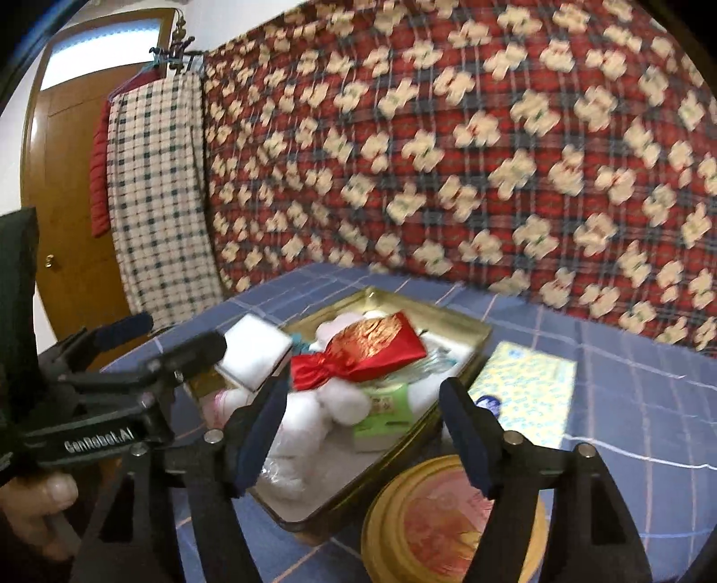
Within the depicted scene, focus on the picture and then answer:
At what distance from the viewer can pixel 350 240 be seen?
0.62m

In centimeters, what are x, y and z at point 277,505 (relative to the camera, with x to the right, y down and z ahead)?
(-6.1, 14.4, 15.7)

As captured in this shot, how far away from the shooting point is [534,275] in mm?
408

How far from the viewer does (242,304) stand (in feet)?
1.64

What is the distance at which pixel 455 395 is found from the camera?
0.10 m

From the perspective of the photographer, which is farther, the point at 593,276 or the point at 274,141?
the point at 274,141

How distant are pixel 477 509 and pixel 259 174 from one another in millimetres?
880

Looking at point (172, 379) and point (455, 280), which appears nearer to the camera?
point (172, 379)

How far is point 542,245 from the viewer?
1.225 feet

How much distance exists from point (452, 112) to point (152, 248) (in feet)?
3.27

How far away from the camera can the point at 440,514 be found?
0.387 feet

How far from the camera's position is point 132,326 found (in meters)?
0.16

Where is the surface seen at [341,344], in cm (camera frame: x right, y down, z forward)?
(-1.6, 2.8, 21.7)

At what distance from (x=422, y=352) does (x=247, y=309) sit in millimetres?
384

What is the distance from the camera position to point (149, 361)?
3.66 inches

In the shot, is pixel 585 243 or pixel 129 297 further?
pixel 129 297

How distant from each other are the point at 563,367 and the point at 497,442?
0.670 ft
